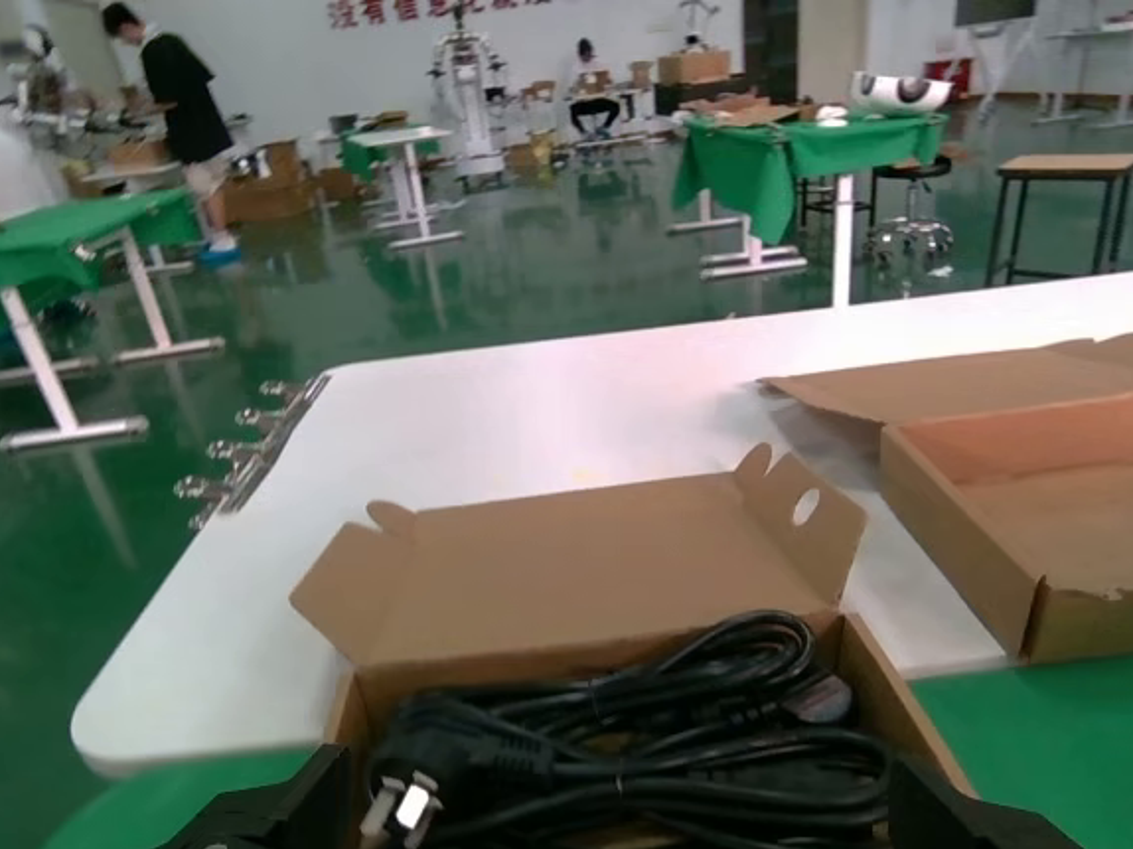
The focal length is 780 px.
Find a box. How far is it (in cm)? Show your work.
Pixel: (695, 68)
Endpoints: (658, 71), (728, 65)
Span in the image = sqrt((728 - 658)^2 + (71 - 65)^2) = 70 px
Physical span: about 43.5 cm
Depth = focal length * physical span / span in the image = 780 * 43.5 / 70 = 484.7 cm
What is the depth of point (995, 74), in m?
6.019
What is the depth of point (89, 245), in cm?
258.3
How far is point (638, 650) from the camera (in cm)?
36.4
